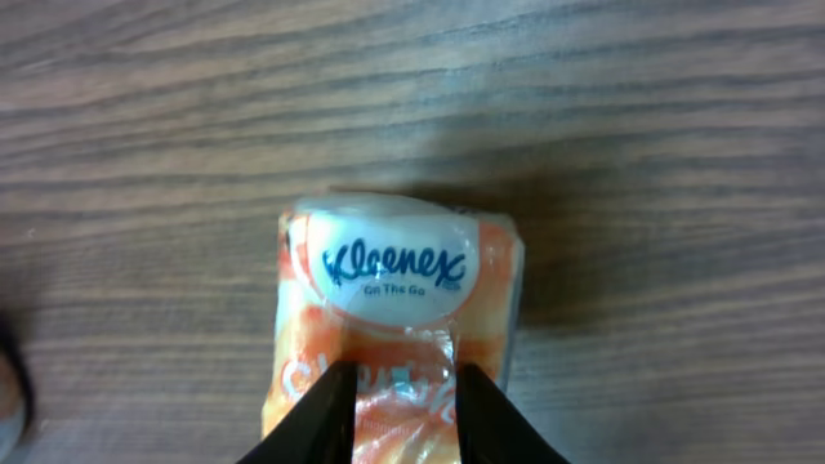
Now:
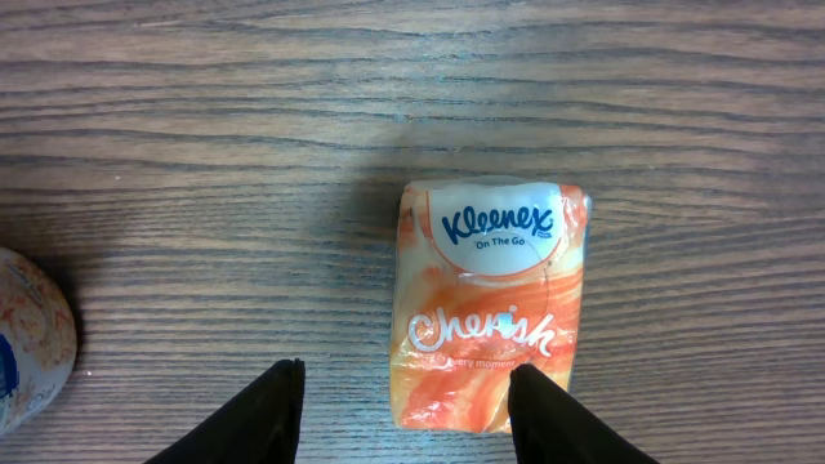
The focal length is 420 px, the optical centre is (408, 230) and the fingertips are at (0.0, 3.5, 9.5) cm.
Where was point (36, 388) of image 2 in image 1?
out of view
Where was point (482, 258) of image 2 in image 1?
[371, 305]
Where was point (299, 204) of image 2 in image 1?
[202, 245]
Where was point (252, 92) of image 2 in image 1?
[134, 127]
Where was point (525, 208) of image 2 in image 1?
[430, 249]
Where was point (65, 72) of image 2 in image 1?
out of view
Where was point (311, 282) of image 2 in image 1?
[229, 329]
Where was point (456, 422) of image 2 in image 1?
out of view
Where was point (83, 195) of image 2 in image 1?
[6, 251]
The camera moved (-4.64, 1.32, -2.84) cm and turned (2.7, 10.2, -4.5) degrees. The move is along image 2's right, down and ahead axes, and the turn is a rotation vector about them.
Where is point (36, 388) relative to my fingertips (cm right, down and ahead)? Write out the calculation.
Match in image 1: out of view, so can't triangulate
Depth ≈ 12.8 cm
Right of the camera ≈ -11.5 cm
Down from the camera ≈ 4.9 cm
Offset = (right, down, depth) − fingertips = (-11.5, 4.9, 12.8) − (0.0, 3.5, 9.5) = (-11.5, 1.4, 3.3) cm
Between the fingers? no
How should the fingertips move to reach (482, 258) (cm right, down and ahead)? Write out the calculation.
Match in image 1: (371, 305)
Lens distortion: small
With the camera's turn undone = (371, 305) rotated by (-2.7, -10.2, 4.5) degrees = (286, 322)
Shift in x = 286 − 482 = -196 px
Pixels from centre = 286 − 408 = -122 px
Depth = (focal length × move right − pixels from centre × move ahead) ÷ shift = (420 × (-4.64) − (-122) × (-2.84)) ÷ (-196) = (-1948.8 − 346.48) ÷ (-196) = -2295.28 ÷ (-196) = 11.7 cm
Right of the camera = (x − centre x) × depth ÷ focal length = (482 − 408) × 11.7 ÷ 420 = 2.1 cm
Down from the camera = (y − centre y) × depth ÷ focal length = (258 − 230) × 11.7 ÷ 420 = 0.8 cm
Offset = (right, down, depth) − fingertips = (2.1, 0.8, 11.7) − (0.0, 3.5, 9.5) = (2.1, -2.7, 2.2) cm
Between the fingers? no
